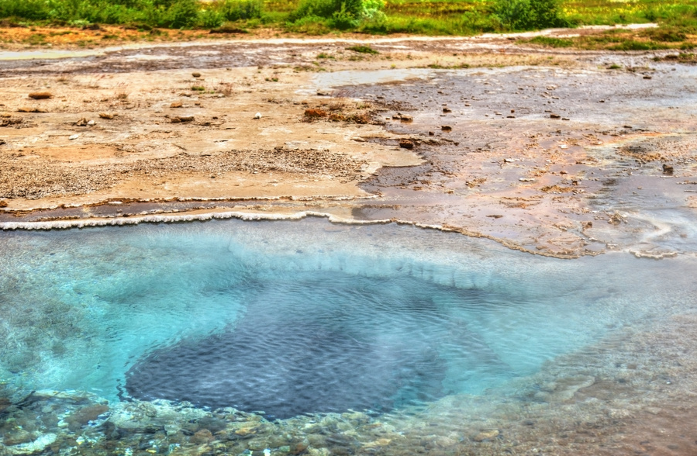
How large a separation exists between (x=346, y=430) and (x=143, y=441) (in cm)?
100

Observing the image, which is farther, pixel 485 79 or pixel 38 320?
pixel 485 79

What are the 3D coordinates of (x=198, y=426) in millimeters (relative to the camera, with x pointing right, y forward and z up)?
(-759, 3893, -1010)

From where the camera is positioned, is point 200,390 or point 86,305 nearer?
point 200,390

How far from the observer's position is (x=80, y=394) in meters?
4.23

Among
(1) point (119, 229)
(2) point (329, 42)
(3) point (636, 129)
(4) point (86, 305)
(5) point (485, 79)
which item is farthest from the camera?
(2) point (329, 42)

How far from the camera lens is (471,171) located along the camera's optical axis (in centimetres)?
793

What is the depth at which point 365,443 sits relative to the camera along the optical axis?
12.3 ft

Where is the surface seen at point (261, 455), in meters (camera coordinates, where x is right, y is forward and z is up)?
(-0.41, 3.66, -1.09)

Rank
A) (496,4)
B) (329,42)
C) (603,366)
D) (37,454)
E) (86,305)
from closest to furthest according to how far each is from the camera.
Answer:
(37,454) → (603,366) → (86,305) → (329,42) → (496,4)

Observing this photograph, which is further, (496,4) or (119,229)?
(496,4)

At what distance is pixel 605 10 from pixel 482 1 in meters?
5.25

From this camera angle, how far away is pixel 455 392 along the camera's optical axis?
4.20 metres

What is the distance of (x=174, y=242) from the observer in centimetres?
616

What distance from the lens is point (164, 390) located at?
4.24 meters

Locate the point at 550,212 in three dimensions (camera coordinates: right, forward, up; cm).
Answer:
(179, 675, 14)

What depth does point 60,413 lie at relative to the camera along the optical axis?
4022 mm

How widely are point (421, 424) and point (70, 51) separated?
14.9m

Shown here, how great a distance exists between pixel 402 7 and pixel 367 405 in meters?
25.6

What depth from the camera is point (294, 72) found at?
1393cm

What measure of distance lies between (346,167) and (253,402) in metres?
4.11

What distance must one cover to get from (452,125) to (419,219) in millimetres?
3680

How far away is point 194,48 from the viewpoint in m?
16.9
